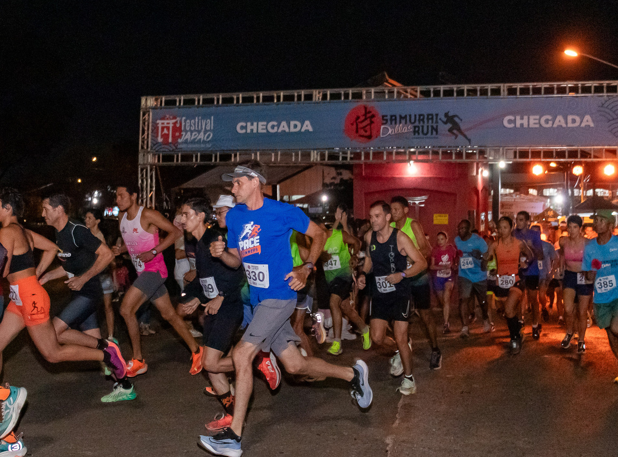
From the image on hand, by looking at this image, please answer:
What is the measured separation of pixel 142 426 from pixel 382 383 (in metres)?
2.64

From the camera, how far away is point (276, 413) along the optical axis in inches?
253

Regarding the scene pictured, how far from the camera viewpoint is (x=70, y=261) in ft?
22.2

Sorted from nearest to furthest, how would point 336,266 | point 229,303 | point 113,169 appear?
point 229,303
point 336,266
point 113,169

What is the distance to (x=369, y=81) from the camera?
25772mm

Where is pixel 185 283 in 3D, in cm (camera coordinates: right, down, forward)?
(-130, 58, 774)

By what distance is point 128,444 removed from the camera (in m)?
5.44

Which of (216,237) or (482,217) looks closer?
(216,237)

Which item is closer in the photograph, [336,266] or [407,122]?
[336,266]

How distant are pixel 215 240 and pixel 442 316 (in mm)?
7570

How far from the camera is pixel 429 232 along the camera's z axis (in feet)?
61.0

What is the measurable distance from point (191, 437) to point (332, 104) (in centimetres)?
902

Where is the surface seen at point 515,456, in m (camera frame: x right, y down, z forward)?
(1.47, 1.62, 5.20)

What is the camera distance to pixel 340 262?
958 cm

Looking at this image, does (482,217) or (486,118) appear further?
(482,217)

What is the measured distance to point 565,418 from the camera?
244 inches

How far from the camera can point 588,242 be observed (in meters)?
8.37

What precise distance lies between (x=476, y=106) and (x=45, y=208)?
8640mm

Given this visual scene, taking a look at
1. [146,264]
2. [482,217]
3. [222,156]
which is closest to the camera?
[146,264]

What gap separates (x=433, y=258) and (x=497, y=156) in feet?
8.46

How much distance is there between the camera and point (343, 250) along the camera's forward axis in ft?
31.5

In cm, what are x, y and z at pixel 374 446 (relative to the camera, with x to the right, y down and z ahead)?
(49, 162, 545)

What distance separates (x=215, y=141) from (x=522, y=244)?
654cm
